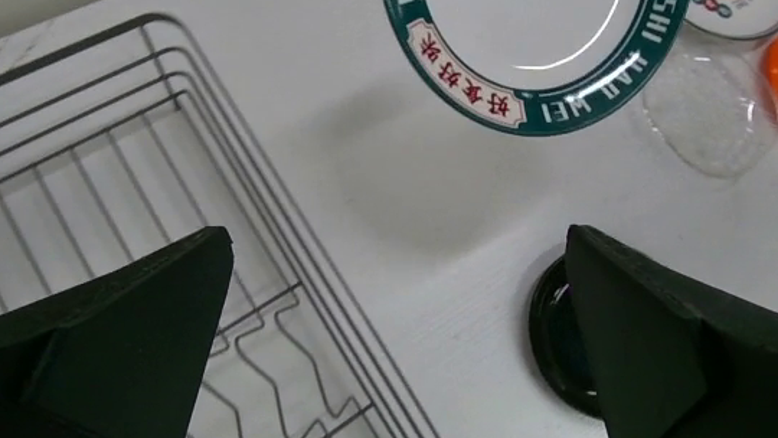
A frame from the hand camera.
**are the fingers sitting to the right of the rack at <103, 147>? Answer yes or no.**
yes

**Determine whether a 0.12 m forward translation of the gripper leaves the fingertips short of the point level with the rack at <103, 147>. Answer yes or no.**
yes

